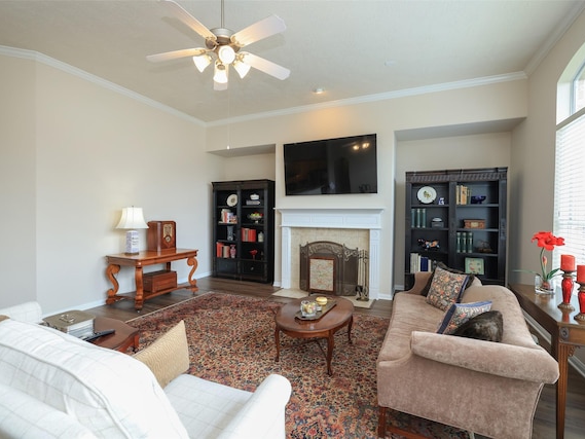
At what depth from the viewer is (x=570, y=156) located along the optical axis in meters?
2.54

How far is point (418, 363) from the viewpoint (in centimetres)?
146

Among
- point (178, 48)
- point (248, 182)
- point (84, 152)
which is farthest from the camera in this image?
point (248, 182)

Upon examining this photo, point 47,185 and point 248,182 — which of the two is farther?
point 248,182

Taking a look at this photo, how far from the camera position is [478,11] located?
2.40m

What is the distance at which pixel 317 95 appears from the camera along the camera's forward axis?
409 centimetres

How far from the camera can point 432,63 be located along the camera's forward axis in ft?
10.5

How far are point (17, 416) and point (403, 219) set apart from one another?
471cm

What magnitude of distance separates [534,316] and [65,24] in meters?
4.70

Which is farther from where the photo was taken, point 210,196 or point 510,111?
point 210,196

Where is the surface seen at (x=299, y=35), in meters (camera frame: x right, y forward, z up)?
(0.07, 2.74, 1.85)

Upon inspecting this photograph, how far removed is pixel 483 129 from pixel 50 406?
4999 mm

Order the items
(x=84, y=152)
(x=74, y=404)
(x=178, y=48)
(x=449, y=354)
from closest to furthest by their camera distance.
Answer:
(x=74, y=404)
(x=449, y=354)
(x=178, y=48)
(x=84, y=152)

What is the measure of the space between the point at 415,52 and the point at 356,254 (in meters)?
2.76

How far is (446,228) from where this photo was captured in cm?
390

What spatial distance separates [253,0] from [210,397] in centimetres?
287

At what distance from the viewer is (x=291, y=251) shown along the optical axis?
4.75 metres

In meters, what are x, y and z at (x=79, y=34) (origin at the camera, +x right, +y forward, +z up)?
(-2.15, 2.75, 1.87)

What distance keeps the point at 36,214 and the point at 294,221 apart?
336 centimetres

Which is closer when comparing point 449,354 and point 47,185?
point 449,354

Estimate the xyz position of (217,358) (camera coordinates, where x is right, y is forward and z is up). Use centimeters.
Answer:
(-67, 244, -125)

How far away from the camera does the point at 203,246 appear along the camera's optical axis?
18.2 feet

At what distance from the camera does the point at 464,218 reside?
13.7ft
